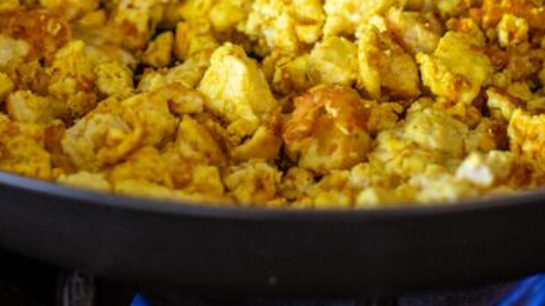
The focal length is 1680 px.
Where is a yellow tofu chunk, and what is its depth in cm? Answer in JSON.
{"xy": [236, 87], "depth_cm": 57.6}
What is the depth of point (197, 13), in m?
0.637
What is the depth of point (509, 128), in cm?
57.0
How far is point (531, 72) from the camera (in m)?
0.613
